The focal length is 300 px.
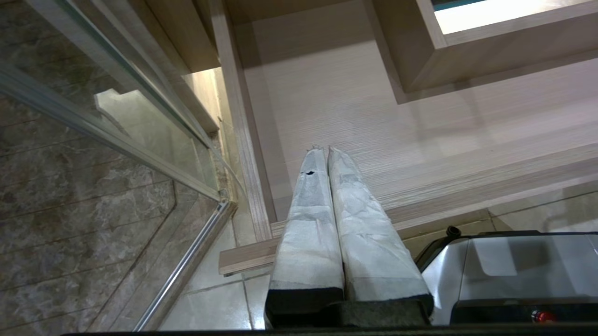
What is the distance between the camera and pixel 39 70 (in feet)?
0.722

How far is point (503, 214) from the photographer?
0.681 metres

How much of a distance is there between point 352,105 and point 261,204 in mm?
244

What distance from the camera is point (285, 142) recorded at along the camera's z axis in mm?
457

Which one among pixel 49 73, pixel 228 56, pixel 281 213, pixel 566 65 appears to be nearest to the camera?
pixel 49 73

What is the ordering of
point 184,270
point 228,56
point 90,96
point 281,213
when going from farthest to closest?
point 184,270 > point 281,213 > point 228,56 > point 90,96

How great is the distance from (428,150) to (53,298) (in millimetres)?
775

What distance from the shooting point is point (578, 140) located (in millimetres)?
461

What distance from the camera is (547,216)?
0.679 m

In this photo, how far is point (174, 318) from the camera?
63.1 centimetres

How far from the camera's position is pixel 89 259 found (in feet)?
2.072

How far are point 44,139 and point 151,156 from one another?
1.823ft

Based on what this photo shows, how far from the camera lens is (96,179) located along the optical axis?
0.683 m

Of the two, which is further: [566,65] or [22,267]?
[22,267]

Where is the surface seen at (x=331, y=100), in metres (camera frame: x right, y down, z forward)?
(0.050, -0.118, 0.474)

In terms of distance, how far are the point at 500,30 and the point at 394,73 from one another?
0.150 metres

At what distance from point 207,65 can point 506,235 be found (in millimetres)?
557

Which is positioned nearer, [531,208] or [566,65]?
[566,65]

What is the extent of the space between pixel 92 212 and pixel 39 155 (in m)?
0.204

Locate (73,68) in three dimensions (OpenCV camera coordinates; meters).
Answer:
(-0.198, -0.094, 0.260)

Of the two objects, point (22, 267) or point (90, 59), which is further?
point (22, 267)

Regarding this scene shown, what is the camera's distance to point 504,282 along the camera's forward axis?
42.7 centimetres

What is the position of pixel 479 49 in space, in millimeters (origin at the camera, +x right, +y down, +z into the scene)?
(238, -168, 398)
